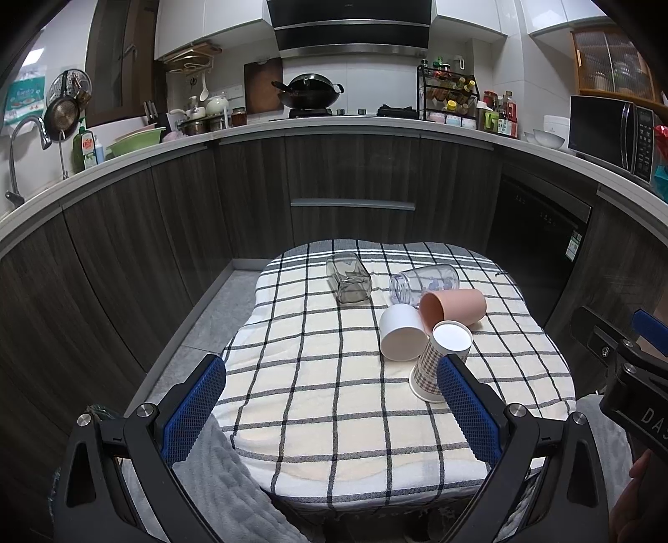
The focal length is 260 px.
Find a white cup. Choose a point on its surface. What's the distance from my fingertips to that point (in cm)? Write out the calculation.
Where the fingertips would meet: pixel (330, 351), depth ≈ 13.1 cm
White cup: pixel (404, 338), depth ≈ 32.9 cm
Forward = object depth - fingertip depth = 32.9 - 13.1 = 19.8 cm
Right of the fingertips ≈ 9.8 cm
Down from the fingertips ≈ 3.8 cm
Distance = √(forward² + right² + down²) = √(19.8² + 9.8² + 3.8²) = 22.4 cm
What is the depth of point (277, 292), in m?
0.497
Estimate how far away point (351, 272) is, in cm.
45.4
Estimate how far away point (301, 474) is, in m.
0.222
